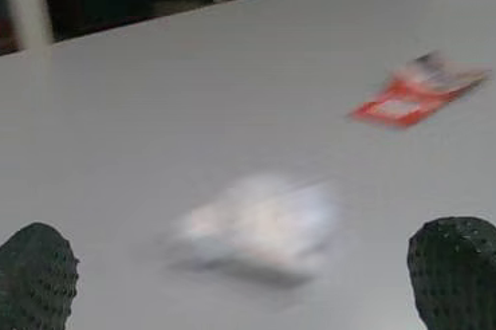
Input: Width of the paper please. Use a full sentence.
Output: A gripper closing on the paper needs an opening of about 0.048 m.
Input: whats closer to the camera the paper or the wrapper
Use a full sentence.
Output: Of the wrapper and the paper, the one nearer the lens is the paper.
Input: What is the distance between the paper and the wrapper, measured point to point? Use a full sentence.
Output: From the paper to the wrapper it is 0.272 m.
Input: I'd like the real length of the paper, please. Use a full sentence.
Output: End to end, the paper spans about 0.073 m.
